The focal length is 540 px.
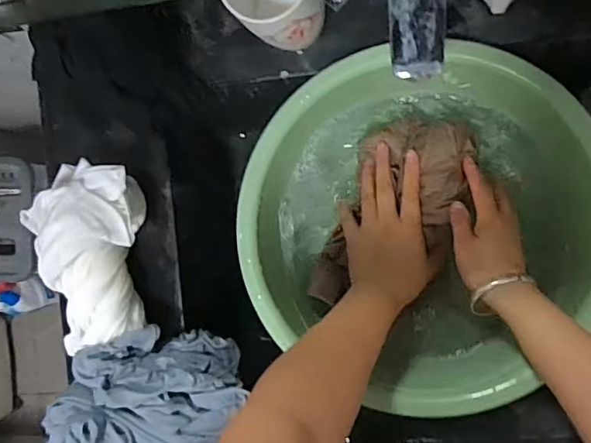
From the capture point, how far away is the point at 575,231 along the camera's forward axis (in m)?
0.49

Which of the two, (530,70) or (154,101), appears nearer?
(530,70)

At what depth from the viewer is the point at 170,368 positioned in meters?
0.51

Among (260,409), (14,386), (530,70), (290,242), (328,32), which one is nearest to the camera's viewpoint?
(260,409)

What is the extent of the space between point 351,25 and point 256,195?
0.19 metres

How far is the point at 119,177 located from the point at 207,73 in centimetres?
14.2

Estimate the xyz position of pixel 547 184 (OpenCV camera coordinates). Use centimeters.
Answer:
(24.6, -3.6, 51.4)

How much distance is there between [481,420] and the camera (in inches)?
20.02

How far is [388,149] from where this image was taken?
0.57 metres

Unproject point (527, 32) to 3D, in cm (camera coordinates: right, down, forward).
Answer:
(21.2, -17.3, 48.2)

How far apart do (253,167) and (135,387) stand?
22.8cm

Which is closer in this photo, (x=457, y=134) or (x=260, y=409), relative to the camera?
(x=260, y=409)

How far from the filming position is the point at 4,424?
1.49 m

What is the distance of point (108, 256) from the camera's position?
52.9 cm

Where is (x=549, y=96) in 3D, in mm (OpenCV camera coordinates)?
(227, -112, 469)

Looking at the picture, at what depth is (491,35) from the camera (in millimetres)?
488

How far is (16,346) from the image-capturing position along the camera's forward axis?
1.60m

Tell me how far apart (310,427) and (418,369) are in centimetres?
20.6

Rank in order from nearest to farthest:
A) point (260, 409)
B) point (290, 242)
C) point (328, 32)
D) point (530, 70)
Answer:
point (260, 409)
point (530, 70)
point (328, 32)
point (290, 242)

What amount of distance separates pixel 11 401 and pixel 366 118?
146.8cm

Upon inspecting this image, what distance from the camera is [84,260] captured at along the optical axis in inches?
20.93

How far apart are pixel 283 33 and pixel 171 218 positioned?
226 millimetres

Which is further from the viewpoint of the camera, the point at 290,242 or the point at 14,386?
the point at 14,386
